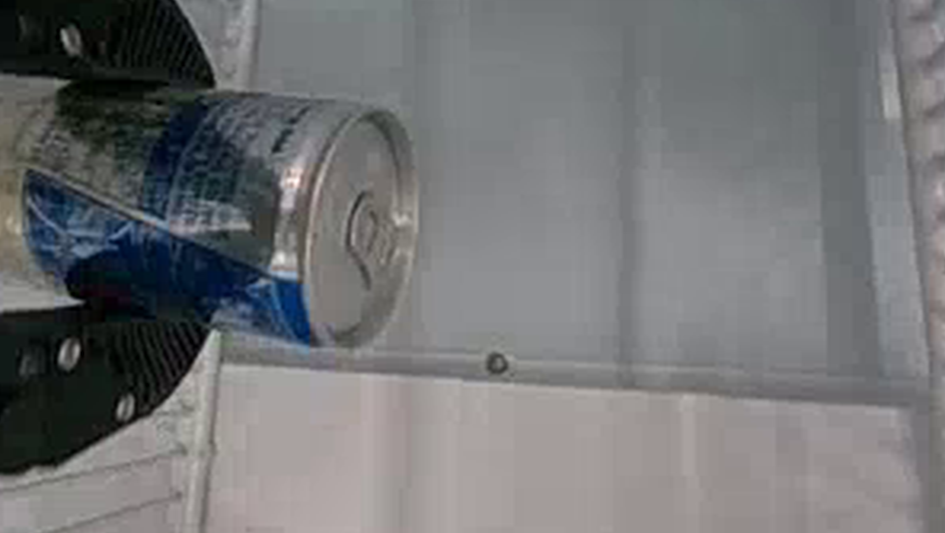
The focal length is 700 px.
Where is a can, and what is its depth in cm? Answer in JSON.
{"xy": [202, 205], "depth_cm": 13.5}
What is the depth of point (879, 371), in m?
0.250
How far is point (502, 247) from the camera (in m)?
0.300
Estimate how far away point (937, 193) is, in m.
0.221
